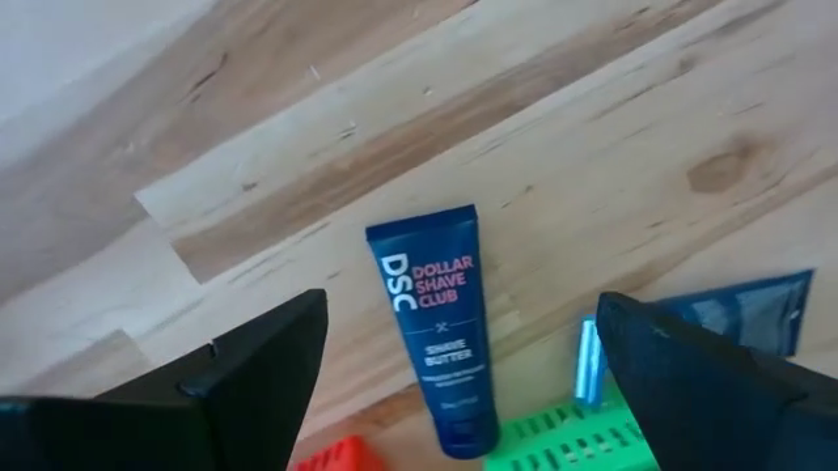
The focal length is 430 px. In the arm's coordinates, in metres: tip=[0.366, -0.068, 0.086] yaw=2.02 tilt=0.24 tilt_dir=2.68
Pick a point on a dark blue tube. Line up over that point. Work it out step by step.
Dark blue tube: pixel (439, 326)
Spot straight below the gripper: (417, 255)
Error right in the image ≈ 0.008 m
Error up in the image ≈ -0.028 m
Image right, in the arm's axes = (cos(yaw), sin(yaw)) = (cos(2.02), sin(2.02)) = (-0.434, 0.901)
Image up, in the arm's axes = (-sin(yaw), cos(yaw)) = (-0.901, -0.434)
Move = error right * image right + error up * image up = 0.008 * (-0.434, 0.901) + (-0.028) * (-0.901, -0.434) = (0.022, 0.019) m
Goal = tip + move = (0.366, -0.068) + (0.022, 0.019) = (0.388, -0.049) m
Distance to move = sqrt(0.022^2 + 0.019^2) = 0.029 m
Lined up already (within 0.02 m)? 0.029 >= 0.02, so no
